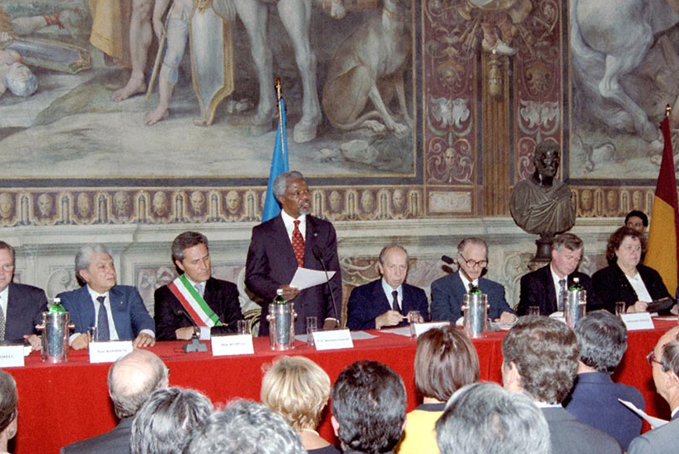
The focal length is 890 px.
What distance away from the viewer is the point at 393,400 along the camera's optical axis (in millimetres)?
2523

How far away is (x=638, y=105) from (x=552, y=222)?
223cm

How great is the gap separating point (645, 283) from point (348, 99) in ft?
10.5

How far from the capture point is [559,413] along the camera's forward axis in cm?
272

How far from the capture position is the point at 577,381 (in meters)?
3.42

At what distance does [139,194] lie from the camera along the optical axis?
7.44m

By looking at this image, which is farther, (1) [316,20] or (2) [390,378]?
(1) [316,20]

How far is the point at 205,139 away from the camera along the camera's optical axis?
7597 mm

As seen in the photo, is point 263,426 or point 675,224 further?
point 675,224

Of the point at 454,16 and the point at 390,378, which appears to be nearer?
the point at 390,378

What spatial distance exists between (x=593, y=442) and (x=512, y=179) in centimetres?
615

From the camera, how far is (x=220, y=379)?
4.26 m

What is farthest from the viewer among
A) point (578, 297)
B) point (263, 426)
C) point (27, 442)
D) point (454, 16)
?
point (454, 16)

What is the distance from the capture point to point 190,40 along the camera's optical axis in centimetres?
756

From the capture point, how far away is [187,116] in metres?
7.54

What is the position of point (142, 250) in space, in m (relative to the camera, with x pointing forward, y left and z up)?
(7.44, 1.62, -0.20)

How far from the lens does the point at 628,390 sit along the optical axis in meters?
3.42

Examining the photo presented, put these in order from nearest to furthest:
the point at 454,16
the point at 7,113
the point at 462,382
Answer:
the point at 462,382 → the point at 7,113 → the point at 454,16

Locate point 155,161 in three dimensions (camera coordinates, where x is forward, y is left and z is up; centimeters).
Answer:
(748, 152, 54)

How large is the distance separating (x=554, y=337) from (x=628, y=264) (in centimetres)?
335

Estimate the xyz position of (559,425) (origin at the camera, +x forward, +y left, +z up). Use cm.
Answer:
(263, -66, -60)

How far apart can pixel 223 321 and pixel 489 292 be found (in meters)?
1.79

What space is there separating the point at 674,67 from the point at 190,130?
5115 mm
